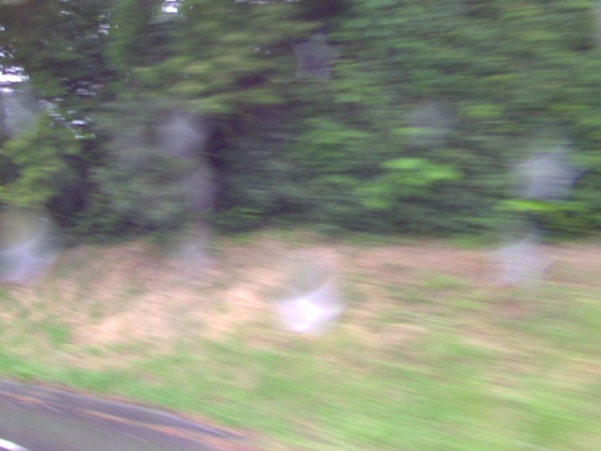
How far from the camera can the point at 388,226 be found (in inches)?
329

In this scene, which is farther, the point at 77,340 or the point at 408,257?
the point at 77,340

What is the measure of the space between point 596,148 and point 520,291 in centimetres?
151

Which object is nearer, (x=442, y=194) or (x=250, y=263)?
(x=442, y=194)

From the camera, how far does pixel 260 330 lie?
7430 millimetres

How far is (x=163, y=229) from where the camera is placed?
10567 millimetres

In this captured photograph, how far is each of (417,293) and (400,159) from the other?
1644 mm

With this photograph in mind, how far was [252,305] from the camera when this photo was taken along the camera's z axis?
7925 millimetres

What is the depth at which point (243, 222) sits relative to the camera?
9.37 m

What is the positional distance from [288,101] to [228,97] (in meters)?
1.14

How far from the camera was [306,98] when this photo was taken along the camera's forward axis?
8548mm

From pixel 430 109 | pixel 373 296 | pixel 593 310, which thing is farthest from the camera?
pixel 430 109

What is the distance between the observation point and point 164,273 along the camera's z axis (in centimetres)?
951

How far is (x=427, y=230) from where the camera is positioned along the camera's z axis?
8197mm

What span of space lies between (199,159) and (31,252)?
5077 millimetres

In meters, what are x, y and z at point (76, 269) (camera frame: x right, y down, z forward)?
(-3.72, 0.71, 10.88)

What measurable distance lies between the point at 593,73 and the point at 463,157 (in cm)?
142

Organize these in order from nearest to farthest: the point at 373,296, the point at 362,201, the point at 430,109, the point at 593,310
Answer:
the point at 593,310 < the point at 373,296 < the point at 430,109 < the point at 362,201

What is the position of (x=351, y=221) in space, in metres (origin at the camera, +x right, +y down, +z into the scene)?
(0.59, -0.05, 8.58)

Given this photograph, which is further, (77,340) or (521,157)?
(77,340)

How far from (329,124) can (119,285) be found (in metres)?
3.86

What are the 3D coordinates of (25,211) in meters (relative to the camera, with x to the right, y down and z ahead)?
(-4.98, -0.26, 11.75)

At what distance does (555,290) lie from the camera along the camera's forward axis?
265 inches
